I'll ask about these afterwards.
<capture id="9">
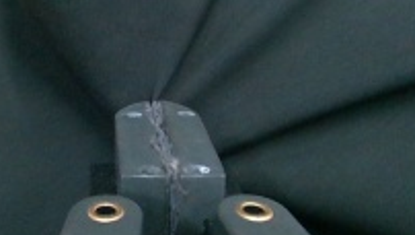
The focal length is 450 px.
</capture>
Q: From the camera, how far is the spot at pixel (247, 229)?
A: about 2.9 inches
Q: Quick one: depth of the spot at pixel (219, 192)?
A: about 3.3 inches
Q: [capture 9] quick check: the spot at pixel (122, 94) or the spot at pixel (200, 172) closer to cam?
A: the spot at pixel (200, 172)
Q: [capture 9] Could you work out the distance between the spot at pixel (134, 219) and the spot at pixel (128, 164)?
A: about 0.6 inches
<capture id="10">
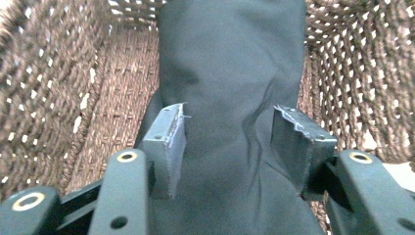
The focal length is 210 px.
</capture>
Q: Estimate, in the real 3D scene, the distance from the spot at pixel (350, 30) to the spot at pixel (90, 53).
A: about 10.2 inches
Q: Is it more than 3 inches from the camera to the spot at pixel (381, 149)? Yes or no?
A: yes
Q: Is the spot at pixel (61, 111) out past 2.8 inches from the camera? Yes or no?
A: yes
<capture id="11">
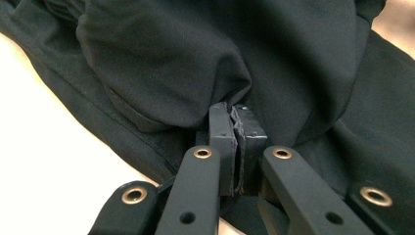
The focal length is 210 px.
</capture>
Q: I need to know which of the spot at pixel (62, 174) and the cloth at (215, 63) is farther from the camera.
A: the spot at pixel (62, 174)
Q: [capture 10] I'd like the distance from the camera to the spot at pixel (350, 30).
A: about 8.5 inches
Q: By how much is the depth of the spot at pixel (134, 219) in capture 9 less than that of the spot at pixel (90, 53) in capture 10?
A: 5.1 inches
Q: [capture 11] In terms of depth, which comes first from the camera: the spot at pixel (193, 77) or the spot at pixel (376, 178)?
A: the spot at pixel (193, 77)
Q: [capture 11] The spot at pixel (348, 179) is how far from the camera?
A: about 6.7 inches
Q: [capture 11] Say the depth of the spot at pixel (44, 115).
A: about 5.9 inches
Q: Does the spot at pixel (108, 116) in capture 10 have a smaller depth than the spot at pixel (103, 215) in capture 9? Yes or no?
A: no
